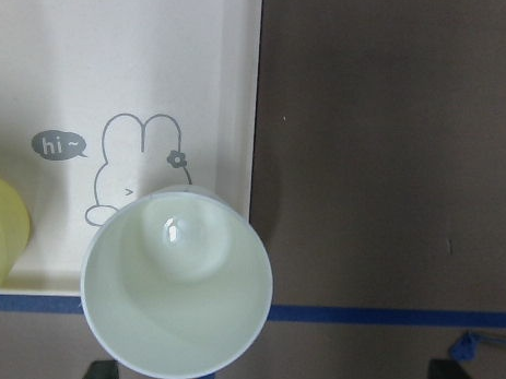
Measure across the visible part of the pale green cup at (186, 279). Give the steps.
Physical size ≈ 7.6 cm
Endpoints: (95, 335), (257, 236)
Size in the image = √((257 - 95)² + (335 - 236)²) = 190 px
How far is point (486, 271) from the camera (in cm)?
27.6
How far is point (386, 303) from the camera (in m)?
0.275
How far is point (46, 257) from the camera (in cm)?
25.5
